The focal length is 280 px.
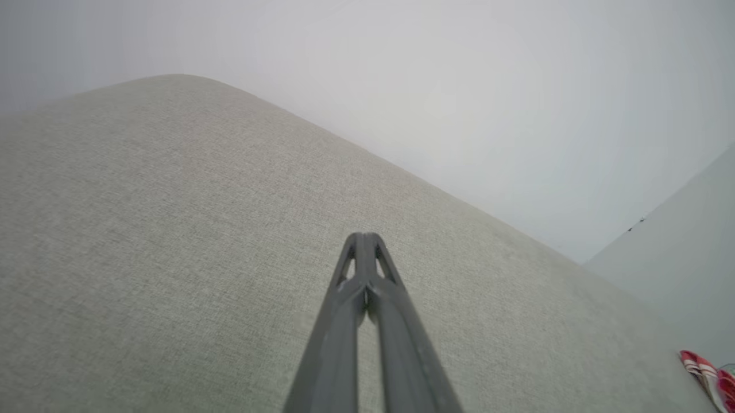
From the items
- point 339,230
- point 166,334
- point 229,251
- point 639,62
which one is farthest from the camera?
point 639,62

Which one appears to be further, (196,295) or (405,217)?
(405,217)

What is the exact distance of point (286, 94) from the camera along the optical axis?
1.990ft

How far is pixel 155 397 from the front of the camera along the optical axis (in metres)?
0.140

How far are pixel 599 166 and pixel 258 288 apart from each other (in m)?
0.757

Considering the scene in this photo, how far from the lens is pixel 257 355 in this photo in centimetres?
17.4

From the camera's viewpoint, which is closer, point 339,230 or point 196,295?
point 196,295

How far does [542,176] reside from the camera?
654 millimetres

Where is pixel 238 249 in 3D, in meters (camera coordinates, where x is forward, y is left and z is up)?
(0.217, 0.097, -0.039)

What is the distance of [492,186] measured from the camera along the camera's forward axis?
67.7 centimetres

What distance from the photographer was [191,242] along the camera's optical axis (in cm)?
20.5

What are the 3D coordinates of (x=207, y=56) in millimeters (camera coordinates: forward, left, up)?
(579, 327, 296)

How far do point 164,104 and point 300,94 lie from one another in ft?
1.009

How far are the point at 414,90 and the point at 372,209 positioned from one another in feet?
1.165

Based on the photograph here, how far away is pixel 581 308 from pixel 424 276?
260 mm

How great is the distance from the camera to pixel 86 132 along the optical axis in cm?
25.0

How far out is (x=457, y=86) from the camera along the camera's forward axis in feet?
1.866

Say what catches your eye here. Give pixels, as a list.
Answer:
- garment (709, 376)
